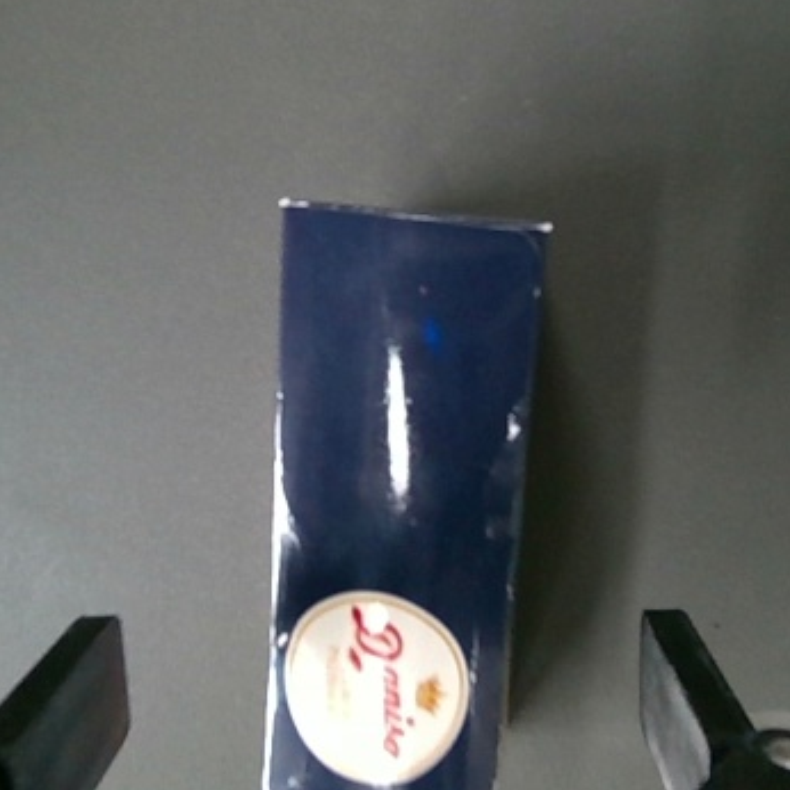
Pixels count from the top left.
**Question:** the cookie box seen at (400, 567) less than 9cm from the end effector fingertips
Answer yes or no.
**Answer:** yes

